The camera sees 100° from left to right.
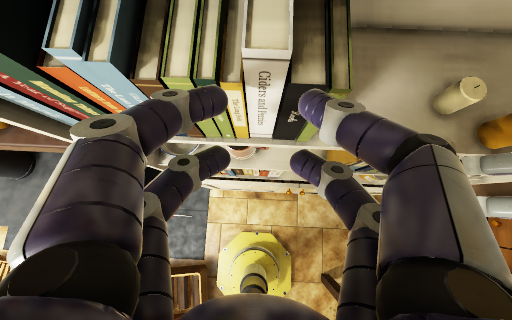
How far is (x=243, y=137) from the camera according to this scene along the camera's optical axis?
0.395 m

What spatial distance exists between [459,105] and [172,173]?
468 millimetres

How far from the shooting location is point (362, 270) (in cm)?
11.3

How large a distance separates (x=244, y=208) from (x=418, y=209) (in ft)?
5.771

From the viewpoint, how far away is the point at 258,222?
1760 millimetres

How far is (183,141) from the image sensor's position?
1.314ft

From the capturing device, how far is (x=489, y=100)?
0.410 metres

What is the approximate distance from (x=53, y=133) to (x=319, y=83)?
0.415m

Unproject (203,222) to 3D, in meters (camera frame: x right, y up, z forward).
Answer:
(-0.424, -0.505, 1.750)

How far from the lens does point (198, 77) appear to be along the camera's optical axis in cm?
20.7

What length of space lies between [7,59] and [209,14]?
0.180 metres

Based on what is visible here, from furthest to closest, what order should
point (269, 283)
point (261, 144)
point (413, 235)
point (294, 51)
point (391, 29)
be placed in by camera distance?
point (269, 283) > point (391, 29) > point (261, 144) > point (294, 51) > point (413, 235)

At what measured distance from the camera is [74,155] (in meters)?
0.086

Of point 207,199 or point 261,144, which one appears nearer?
point 261,144

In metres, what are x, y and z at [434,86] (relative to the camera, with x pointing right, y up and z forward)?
(0.343, 0.141, 0.416)

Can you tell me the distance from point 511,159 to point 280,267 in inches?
63.16

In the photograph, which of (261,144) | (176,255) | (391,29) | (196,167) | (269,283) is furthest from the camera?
(176,255)

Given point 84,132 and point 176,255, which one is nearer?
point 84,132

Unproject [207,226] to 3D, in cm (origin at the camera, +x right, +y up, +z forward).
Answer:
(-39.3, -53.9, 175.5)

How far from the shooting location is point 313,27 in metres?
0.221

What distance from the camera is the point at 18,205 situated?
105.4 centimetres

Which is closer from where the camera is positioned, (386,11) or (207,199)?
(386,11)

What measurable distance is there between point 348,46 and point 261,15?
0.097 m
